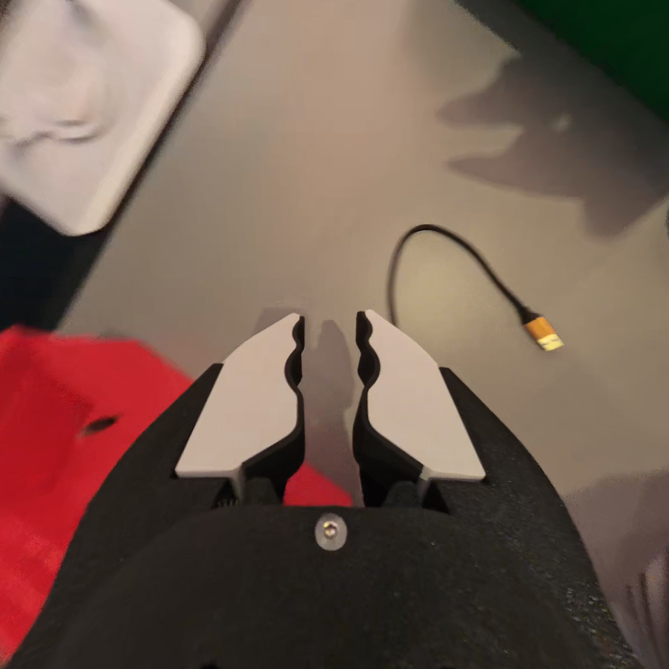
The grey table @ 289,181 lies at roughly 0.255 meters from the camera.
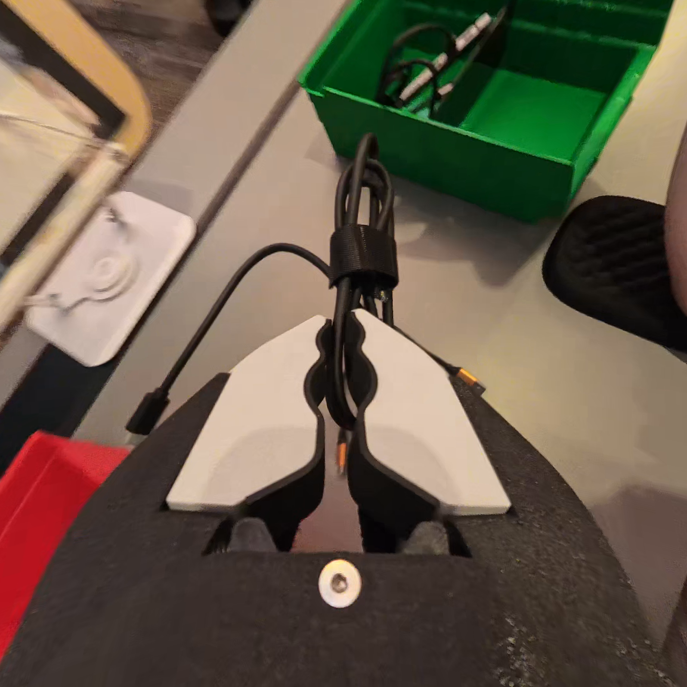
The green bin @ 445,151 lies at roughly 0.331 meters from the camera.
